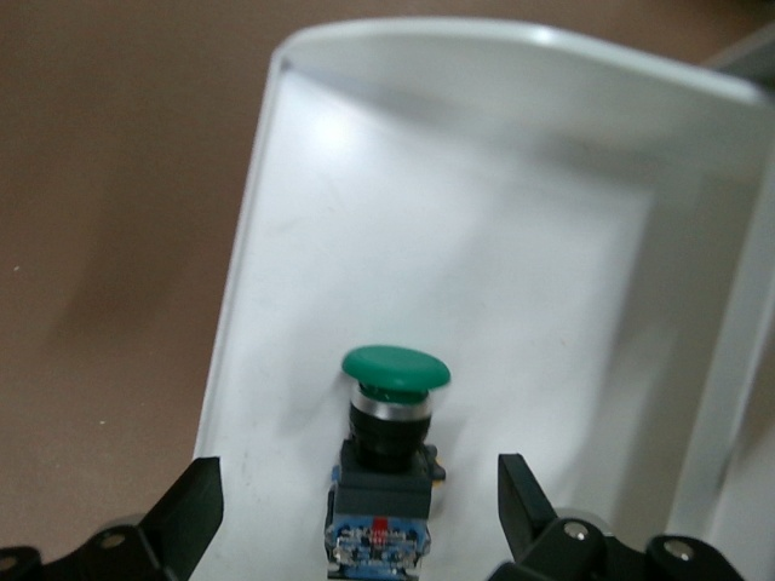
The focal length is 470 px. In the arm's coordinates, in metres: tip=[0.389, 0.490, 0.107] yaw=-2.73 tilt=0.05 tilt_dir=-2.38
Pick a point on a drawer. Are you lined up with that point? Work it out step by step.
Drawer: at (509, 268)
Going straight down, the gripper lands at: (360, 428)
Error right in the picture ~ 0.071 m
Error up in the picture ~ 0.064 m
Picture right, in the arm's axes = (cos(yaw), sin(yaw)) = (cos(-2.73), sin(-2.73)) = (-0.916, -0.400)
Picture up, in the arm's axes = (-sin(yaw), cos(yaw)) = (0.400, -0.916)
Move = error right * picture right + error up * picture up = 0.071 * (-0.916, -0.400) + 0.064 * (0.400, -0.916) = (-0.039, -0.087) m
New position = tip + move = (0.389, 0.490) + (-0.039, -0.087) = (0.350, 0.403) m
Distance to move = sqrt((-0.039)**2 + (-0.087)**2) = 0.095 m
Lined up (within 0.02 m)? 0.095 >= 0.02, so no
